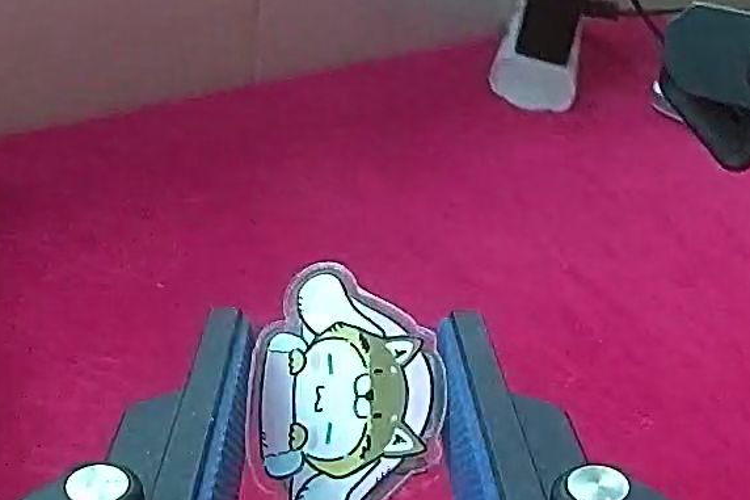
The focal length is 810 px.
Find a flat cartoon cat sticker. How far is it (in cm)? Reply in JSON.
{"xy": [345, 420], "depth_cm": 11.0}
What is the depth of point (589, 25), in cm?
65.0
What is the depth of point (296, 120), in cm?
46.4
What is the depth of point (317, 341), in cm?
11.5
